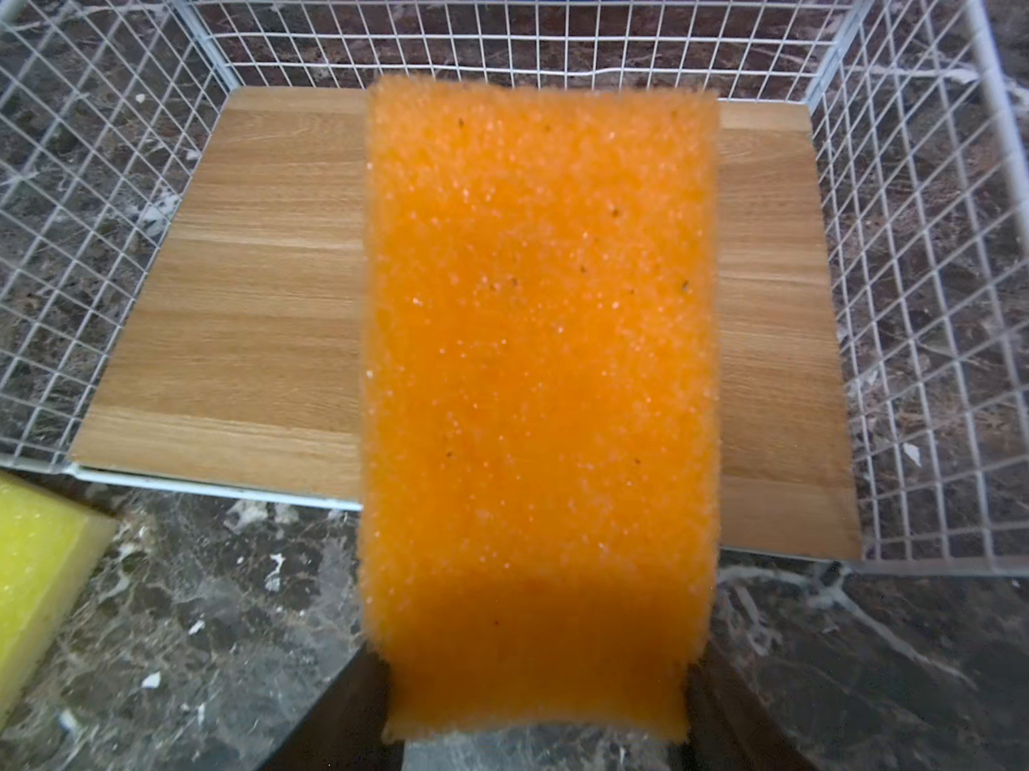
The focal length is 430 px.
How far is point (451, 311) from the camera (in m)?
0.081
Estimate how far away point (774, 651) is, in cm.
14.6
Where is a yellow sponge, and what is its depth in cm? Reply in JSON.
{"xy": [38, 563], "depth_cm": 15.1}
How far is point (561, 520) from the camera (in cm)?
7.8
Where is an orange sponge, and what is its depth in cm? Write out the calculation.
Position in the image: (540, 544)
Edge pixels: (365, 408), (717, 413)
Apparent size = √((717 - 365)² + (413 - 408)²) = 352 px
Real size ≈ 6.6 cm
Depth = focal length × real size / apparent size = 430 × 6.6 / 352 = 8.1 cm
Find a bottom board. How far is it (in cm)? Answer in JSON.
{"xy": [227, 394], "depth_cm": 17.2}
